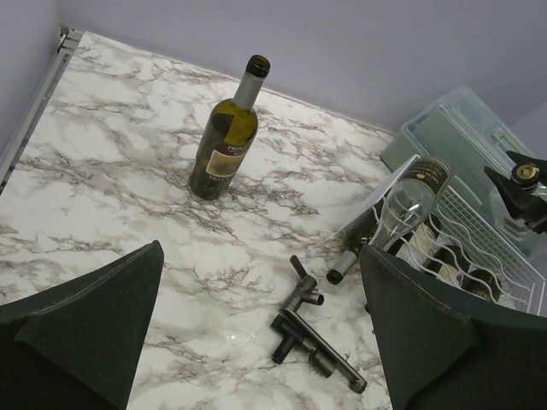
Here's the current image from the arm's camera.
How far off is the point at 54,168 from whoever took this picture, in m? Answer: 0.544 metres from the camera.
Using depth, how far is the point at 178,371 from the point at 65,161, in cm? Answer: Close to 38.7 centimetres.
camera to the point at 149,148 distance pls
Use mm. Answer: It's about 634 millimetres away.
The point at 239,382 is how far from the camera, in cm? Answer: Somewhere near 50.3 centimetres.
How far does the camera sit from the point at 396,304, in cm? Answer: 10.6 centimetres or so.
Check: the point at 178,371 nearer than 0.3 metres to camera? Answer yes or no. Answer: No.
